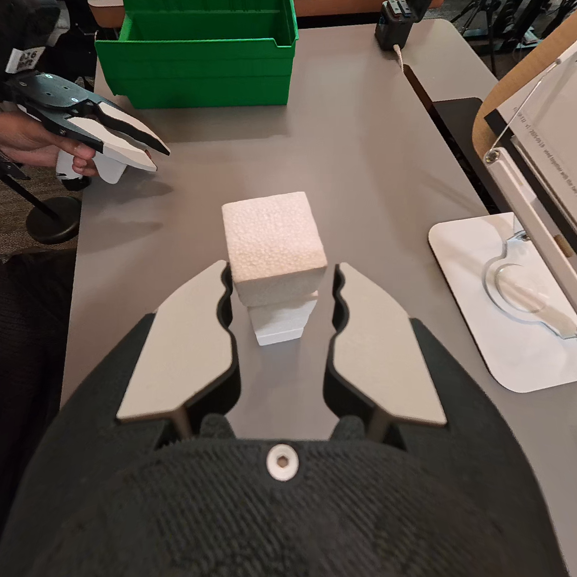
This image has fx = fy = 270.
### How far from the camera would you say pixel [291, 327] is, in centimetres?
Close to 24.4 centimetres.

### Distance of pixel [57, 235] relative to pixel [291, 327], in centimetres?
Looks like 131.4 centimetres.

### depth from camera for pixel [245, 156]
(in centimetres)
Depth: 41.4 centimetres.

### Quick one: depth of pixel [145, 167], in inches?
Looks like 12.4 inches.

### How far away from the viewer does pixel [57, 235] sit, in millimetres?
Its depth is about 1088 millimetres.

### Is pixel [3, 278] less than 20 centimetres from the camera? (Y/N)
N

